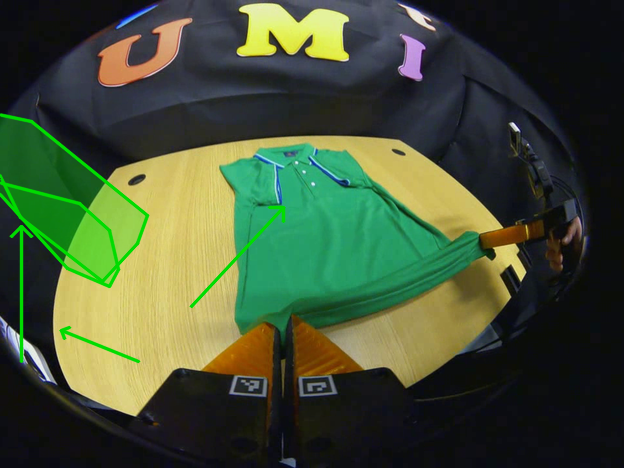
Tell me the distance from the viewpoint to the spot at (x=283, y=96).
19.5 in
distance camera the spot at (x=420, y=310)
9.7 in
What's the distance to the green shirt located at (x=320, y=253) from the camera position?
11.6 in
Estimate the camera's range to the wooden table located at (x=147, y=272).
8.9 in
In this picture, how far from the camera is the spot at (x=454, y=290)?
10.8 in
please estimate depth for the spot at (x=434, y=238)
13.6 in
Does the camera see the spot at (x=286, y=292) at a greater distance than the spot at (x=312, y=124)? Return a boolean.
false
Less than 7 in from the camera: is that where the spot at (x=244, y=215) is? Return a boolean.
false
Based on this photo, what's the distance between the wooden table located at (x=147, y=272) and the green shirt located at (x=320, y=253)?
10.3 in
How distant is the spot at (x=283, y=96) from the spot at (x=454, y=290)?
27.1 in
